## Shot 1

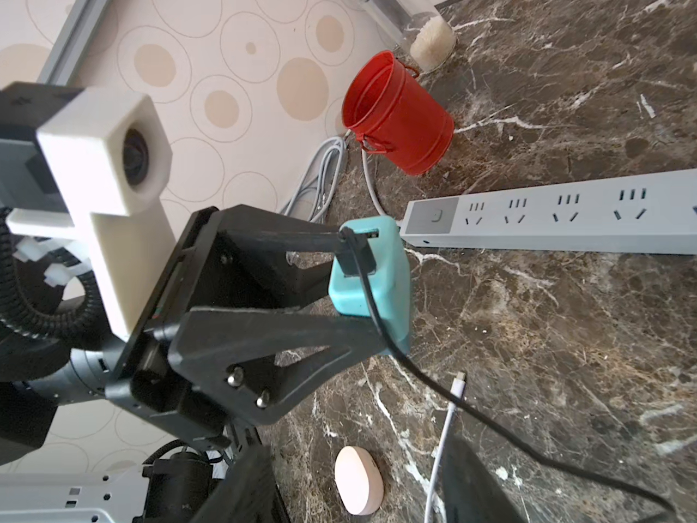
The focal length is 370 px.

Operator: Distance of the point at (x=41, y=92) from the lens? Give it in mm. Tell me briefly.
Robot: Depth: 116 mm.
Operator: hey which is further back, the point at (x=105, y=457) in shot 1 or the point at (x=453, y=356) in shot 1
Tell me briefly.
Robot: The point at (x=105, y=457) in shot 1, by depth.
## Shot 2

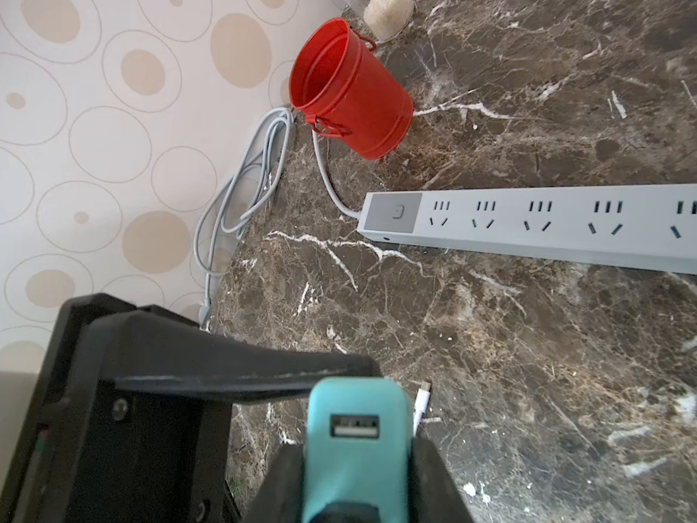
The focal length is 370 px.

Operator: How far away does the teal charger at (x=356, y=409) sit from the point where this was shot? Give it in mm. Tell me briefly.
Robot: 91 mm or so.
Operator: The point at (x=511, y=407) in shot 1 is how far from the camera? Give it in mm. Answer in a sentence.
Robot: Its depth is about 291 mm.
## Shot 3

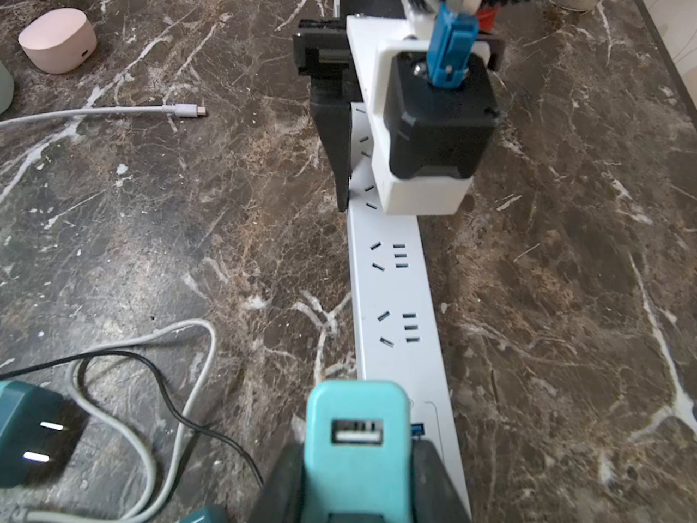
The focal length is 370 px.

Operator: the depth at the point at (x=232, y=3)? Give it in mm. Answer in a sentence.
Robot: Its depth is about 388 mm.
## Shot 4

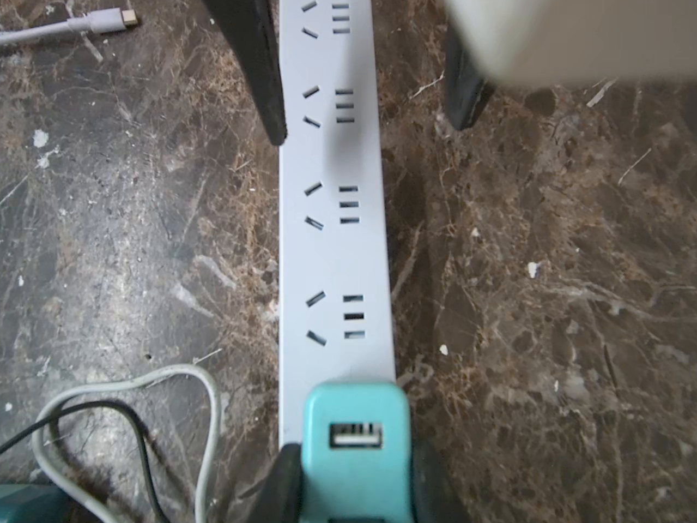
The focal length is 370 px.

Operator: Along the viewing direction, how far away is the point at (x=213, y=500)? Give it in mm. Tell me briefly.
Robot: Estimated at 155 mm.
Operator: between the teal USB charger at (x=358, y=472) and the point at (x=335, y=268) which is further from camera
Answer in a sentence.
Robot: It would be the point at (x=335, y=268).
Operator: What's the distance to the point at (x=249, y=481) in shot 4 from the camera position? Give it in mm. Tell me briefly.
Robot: About 157 mm.
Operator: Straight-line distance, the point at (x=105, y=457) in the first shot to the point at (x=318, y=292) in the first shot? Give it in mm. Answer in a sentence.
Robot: I get 747 mm.
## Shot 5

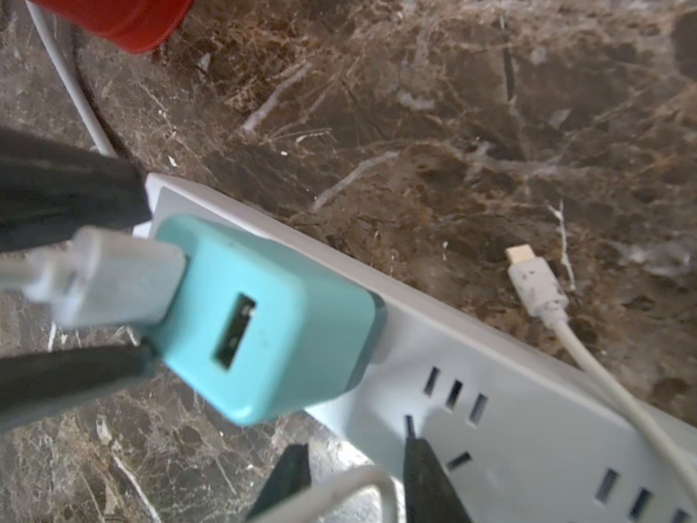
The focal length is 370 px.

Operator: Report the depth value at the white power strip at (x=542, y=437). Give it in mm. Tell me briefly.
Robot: Approximately 85 mm.
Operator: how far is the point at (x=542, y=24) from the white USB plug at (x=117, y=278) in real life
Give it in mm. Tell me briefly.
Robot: 134 mm or so.
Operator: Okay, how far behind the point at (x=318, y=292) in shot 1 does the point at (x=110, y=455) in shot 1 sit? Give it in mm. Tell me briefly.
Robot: Something like 506 mm.
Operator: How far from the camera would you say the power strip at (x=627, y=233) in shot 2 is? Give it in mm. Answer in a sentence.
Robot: The power strip at (x=627, y=233) in shot 2 sits about 222 mm away.
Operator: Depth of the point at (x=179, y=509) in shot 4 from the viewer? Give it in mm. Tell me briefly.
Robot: About 155 mm.
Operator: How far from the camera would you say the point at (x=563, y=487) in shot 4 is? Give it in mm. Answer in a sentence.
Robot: The depth is 155 mm.
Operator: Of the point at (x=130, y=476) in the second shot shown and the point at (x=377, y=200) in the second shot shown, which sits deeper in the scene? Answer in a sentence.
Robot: The more distant is the point at (x=377, y=200) in the second shot shown.
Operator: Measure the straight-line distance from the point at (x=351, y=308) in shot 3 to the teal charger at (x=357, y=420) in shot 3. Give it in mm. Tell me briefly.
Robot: About 146 mm apart.
